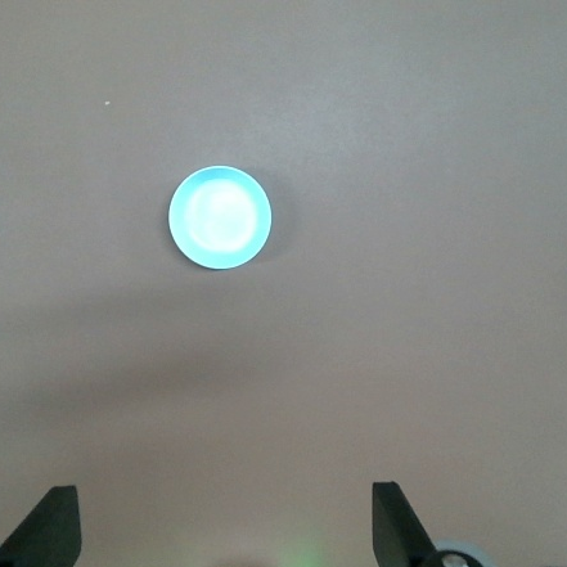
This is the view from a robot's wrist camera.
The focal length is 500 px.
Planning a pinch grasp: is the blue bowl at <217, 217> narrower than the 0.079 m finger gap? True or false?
False.
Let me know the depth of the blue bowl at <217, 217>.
I'd say 618 mm.
